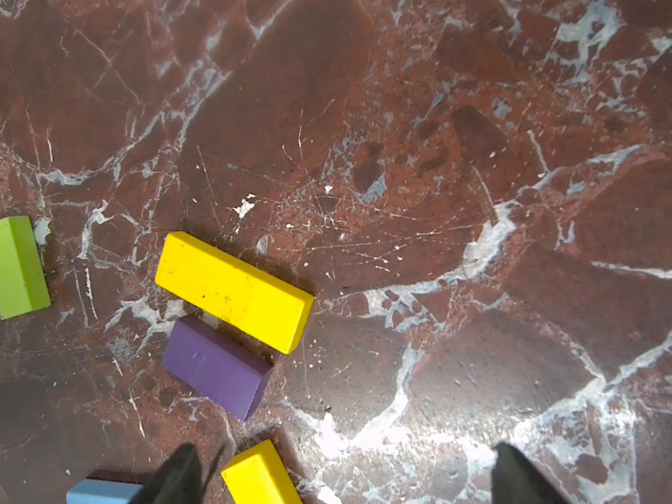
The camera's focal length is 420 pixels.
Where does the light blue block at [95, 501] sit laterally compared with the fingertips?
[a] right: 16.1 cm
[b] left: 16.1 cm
[b]
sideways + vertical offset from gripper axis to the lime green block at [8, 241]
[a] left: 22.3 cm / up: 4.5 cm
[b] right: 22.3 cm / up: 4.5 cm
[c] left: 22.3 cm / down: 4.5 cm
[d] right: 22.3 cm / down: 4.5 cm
[c]
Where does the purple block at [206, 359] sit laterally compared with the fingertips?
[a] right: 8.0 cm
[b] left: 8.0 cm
[b]
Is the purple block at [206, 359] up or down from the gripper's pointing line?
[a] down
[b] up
[a]
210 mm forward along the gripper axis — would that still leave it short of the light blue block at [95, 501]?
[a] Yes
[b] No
[b]
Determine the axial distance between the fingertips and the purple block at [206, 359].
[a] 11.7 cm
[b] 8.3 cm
[a]
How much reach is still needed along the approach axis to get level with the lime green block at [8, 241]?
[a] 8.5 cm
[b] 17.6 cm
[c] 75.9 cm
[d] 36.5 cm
[b]
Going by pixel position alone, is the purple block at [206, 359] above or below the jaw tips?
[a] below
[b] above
[b]
